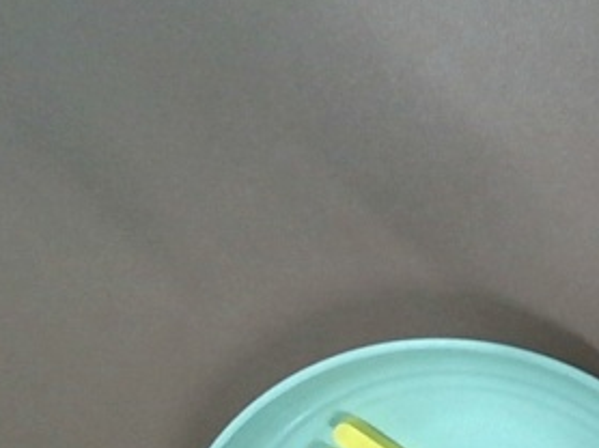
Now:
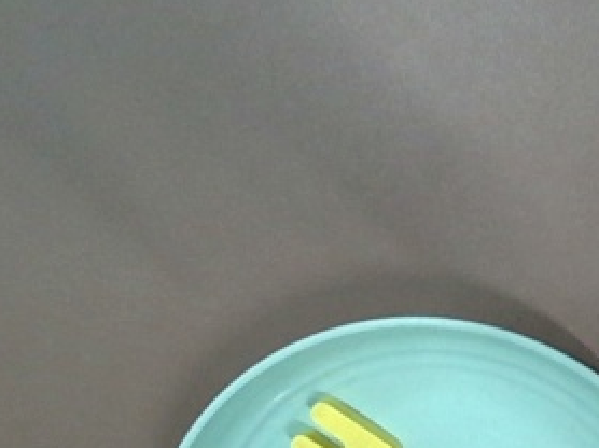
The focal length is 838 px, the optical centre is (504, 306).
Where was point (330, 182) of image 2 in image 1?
[357, 193]
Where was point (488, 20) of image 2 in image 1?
[524, 27]
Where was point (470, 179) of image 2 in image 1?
[503, 193]
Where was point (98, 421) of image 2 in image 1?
[113, 435]
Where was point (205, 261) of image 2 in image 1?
[226, 274]
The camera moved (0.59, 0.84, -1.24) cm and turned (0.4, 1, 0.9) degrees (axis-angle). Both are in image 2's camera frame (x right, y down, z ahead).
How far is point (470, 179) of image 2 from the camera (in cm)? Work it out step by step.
In image 1: (503, 193)
Lens distortion: small
With the camera's turn undone = (503, 193) rotated by (-0.4, -1, -0.9) degrees = (487, 199)
Disparity in y = 199 - 179 = 20 px
Pixels from centre = 199 - 306 = -107 px
Depth = (focal length * move down - pixels from centre * move ahead) / disparity = (838 * 0.84 - (-107) * (-1.24)) / 20 = (703.92 - 132.68) / 20 = 571.24 / 20 = 28.6 cm
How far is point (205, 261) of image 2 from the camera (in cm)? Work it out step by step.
In image 1: (226, 274)
Lens distortion: small
With the camera's turn undone = (226, 274) rotated by (-0.4, -1, -0.9) degrees = (209, 284)
Disparity in y = 284 - 261 = 23 px
Pixels from centre = 284 - 306 = -22 px
Depth = (focal length * move down - pixels from centre * move ahead) / disparity = (838 * 0.84 - (-22) * (-1.24)) / 23 = (703.92 - 27.28) / 23 = 676.64 / 23 = 29.4 cm
